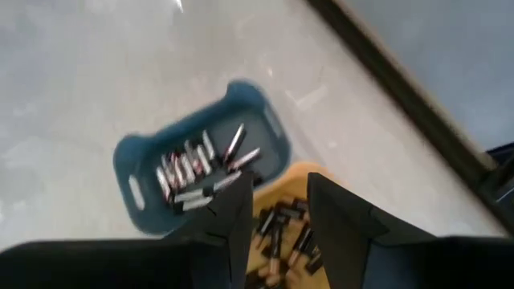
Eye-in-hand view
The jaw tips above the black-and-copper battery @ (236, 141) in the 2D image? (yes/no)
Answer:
No.
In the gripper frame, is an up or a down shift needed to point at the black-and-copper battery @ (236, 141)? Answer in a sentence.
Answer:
For pointing at the black-and-copper battery @ (236, 141), the required vertical shift in the end effector's frame is down.
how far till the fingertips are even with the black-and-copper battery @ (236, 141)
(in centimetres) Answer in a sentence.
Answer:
Only counting the approach direction, the black-and-copper battery @ (236, 141) is forward of the fingertip plane by 17.2 centimetres.
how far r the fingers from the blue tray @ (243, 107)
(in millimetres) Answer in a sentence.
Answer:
The blue tray @ (243, 107) sits 188 millimetres from the gripper's fingertips.
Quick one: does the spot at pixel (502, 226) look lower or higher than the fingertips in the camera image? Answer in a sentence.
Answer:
In the camera image, the spot at pixel (502, 226) appears lower than the fingertips.
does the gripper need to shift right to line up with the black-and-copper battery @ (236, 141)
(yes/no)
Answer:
no
